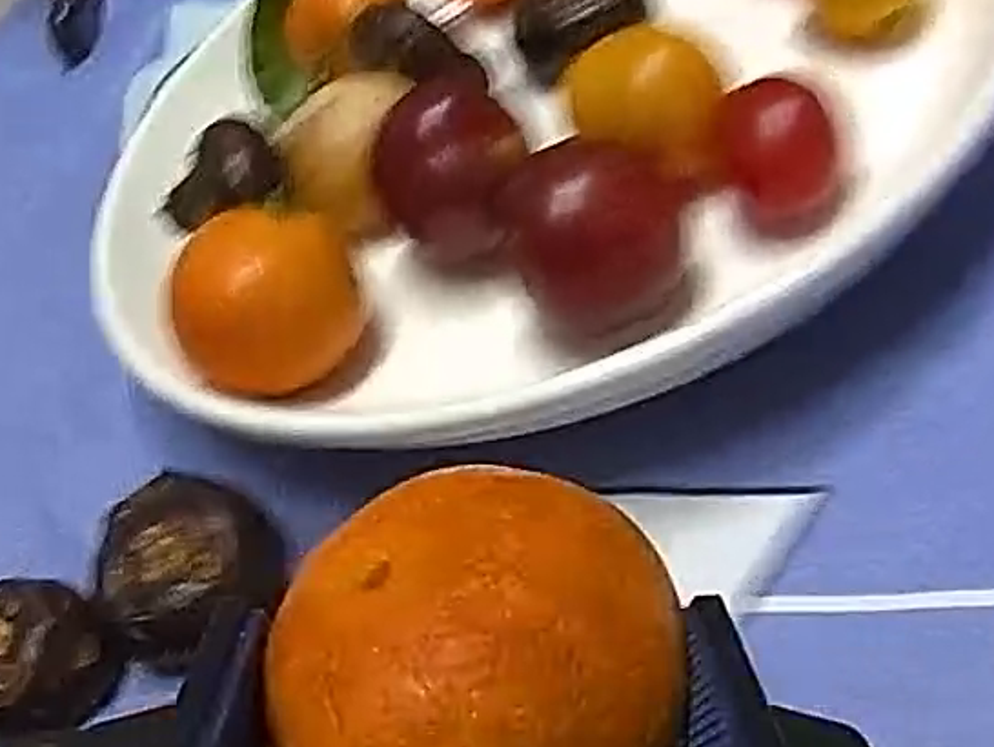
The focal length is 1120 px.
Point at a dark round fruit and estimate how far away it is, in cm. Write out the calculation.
Location: (594, 215)
Edges: (518, 266), (680, 196)
Size in the image = √((680 - 518)² + (266 - 196)²) = 176 px
True size ≈ 3.4 cm
Distance = focal length · true size / size in the image = 1120 · 3.4 / 176 = 21.6 cm
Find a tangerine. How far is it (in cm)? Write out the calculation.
Location: (472, 651)
Edges: (264, 677), (683, 677)
Size in the image = 683 - 264 = 419 px
True size ≈ 4.3 cm
Distance = focal length · true size / size in the image = 1120 · 4.3 / 419 = 11.5 cm
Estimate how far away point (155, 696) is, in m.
0.224
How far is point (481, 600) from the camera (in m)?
0.110
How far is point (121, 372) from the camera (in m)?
0.309
